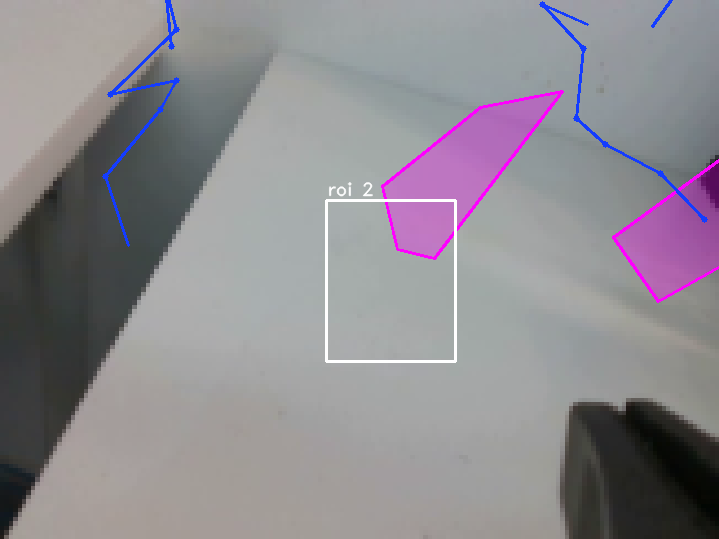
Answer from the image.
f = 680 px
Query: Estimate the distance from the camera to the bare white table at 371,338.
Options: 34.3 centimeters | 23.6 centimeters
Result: 34.3 centimeters
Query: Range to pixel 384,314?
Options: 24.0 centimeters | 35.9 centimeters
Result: 35.9 centimeters
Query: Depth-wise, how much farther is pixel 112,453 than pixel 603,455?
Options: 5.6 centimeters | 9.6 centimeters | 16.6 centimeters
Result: 16.6 centimeters
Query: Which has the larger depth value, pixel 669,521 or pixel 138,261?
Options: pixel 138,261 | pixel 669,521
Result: pixel 138,261
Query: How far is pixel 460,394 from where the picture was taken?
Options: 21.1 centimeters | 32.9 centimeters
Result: 32.9 centimeters
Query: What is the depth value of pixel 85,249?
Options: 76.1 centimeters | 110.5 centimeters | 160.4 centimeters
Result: 76.1 centimeters
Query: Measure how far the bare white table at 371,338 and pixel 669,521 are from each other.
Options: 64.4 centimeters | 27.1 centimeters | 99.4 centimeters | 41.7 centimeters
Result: 27.1 centimeters
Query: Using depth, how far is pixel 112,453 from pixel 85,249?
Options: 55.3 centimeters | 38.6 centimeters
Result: 55.3 centimeters
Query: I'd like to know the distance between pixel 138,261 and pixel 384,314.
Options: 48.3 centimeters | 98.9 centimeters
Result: 48.3 centimeters
